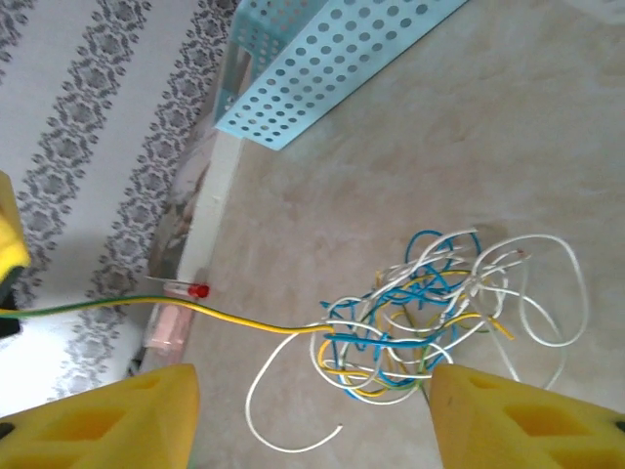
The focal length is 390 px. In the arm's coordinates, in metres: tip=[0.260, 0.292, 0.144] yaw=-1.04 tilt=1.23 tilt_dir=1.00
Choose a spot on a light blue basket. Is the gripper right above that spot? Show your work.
Light blue basket: at (313, 49)
Where the gripper would land: (555, 418)
Error right in the picture: about -0.072 m
Error up in the picture: about 0.285 m
Picture right, in the arm's axes = (cos(yaw), sin(yaw)) = (cos(-1.04), sin(-1.04)) = (0.506, -0.862)
Picture up, in the arm's axes = (-sin(yaw), cos(yaw)) = (0.862, 0.506)
Move = error right * picture right + error up * picture up = -0.072 * (0.506, -0.862) + 0.285 * (0.862, 0.506) = (0.209, 0.206) m
New position = tip + move = (0.260, 0.292) + (0.209, 0.206) = (0.469, 0.498) m
Length of the move = sqrt(0.209^2 + 0.206^2) = 0.293 m
Lined up (within 0.02 m)? 0.293 >= 0.02, so no
